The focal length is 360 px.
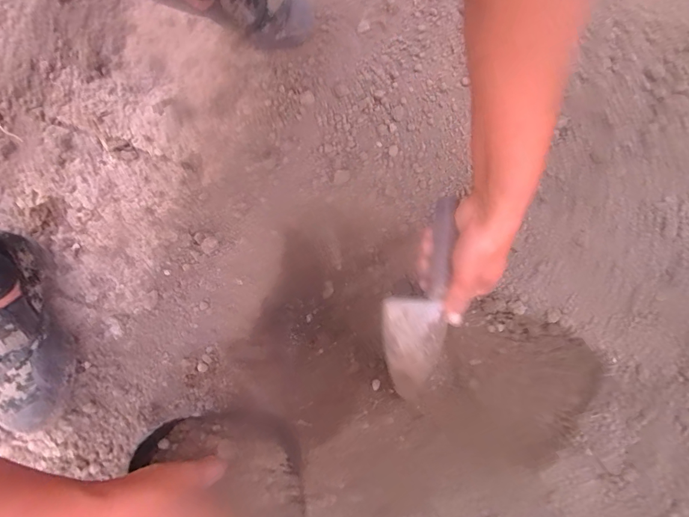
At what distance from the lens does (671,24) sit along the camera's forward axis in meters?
0.578

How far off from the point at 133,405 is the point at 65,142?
39.2cm

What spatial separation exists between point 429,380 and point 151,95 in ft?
1.879

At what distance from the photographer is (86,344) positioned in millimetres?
460

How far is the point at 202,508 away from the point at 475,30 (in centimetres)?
40.8

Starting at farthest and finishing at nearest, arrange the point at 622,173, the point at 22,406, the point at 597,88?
the point at 597,88 → the point at 622,173 → the point at 22,406

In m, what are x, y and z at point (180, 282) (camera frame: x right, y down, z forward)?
(-0.208, 0.031, 0.461)

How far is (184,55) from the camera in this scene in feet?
1.911

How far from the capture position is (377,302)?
52.2 centimetres

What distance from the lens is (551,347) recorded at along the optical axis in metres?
0.439

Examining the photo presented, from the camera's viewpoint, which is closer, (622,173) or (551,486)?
(551,486)

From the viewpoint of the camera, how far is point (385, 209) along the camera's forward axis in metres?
0.510

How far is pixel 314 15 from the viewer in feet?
1.783

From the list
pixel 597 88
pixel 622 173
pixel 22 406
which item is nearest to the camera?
pixel 22 406

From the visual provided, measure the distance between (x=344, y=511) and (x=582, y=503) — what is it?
271 mm

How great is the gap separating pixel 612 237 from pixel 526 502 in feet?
1.100

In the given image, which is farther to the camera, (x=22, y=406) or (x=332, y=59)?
(x=332, y=59)

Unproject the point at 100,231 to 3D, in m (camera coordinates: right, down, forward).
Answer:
(-0.333, -0.037, 0.497)

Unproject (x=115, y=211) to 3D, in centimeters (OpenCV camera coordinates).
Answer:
(-31.7, -6.5, 50.4)

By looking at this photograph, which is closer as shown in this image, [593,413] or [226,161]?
[593,413]

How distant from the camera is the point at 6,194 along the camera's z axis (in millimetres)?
511

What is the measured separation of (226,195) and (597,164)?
0.518 metres

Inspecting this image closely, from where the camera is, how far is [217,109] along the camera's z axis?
1.774 ft
